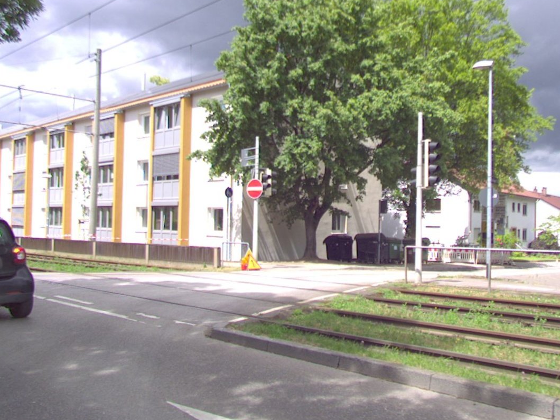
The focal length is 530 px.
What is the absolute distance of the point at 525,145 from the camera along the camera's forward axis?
32.8 m

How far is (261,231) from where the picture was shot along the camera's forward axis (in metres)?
25.4

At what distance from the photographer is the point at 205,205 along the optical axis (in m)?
26.4

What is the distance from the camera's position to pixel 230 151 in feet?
67.9

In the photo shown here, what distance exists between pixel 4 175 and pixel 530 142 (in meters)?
41.3

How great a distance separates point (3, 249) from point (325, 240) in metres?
22.3

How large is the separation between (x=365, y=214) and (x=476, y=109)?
8.61 meters

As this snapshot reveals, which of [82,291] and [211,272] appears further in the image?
[211,272]

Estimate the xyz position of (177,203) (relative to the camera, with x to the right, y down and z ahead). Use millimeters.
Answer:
(-5160, -342, 27092)

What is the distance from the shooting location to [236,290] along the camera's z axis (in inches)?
439

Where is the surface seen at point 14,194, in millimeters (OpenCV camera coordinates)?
(-21010, -1210, 43263)

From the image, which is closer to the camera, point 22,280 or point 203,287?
point 22,280

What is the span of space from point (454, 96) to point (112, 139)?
67.1 ft

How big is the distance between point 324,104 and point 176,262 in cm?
921

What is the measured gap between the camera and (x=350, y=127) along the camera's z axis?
1948 centimetres

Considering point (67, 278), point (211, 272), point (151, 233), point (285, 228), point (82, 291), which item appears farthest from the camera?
point (151, 233)

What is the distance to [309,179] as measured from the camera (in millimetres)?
23188

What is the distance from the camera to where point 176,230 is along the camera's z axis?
2700cm

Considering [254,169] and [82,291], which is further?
[254,169]

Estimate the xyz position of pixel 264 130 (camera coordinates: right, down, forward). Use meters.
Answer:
(-0.58, -2.98, 20.30)

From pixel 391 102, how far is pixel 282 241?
30.2 feet

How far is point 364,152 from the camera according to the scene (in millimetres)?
22116

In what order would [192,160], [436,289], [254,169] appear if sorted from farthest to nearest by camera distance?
[192,160] → [254,169] → [436,289]
